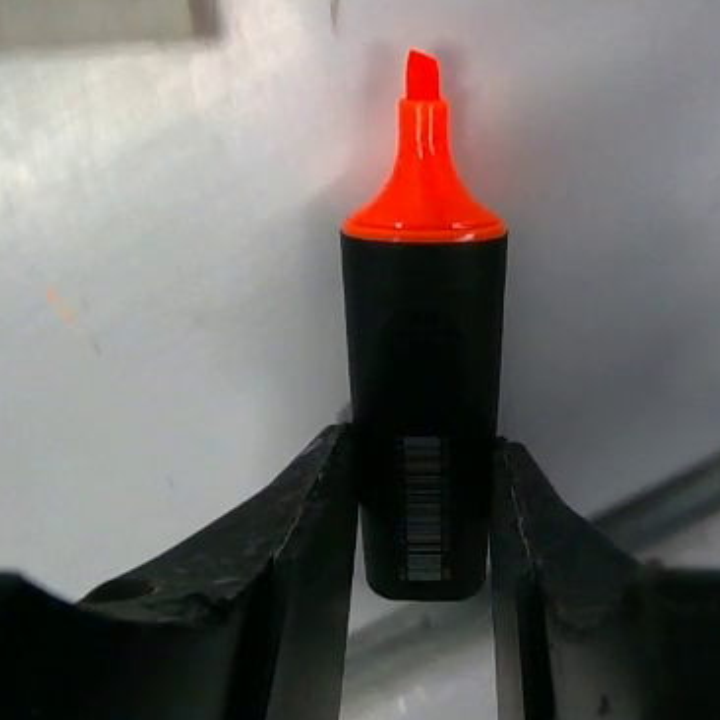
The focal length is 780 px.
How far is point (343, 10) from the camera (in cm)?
12.3
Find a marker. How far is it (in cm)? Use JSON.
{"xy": [423, 250], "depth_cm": 12.1}
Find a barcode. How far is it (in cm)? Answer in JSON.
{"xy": [423, 453], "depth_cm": 13.7}
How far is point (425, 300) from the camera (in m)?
0.124
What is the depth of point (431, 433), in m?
0.135
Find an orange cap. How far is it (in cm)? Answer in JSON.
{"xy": [423, 203], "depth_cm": 12.1}
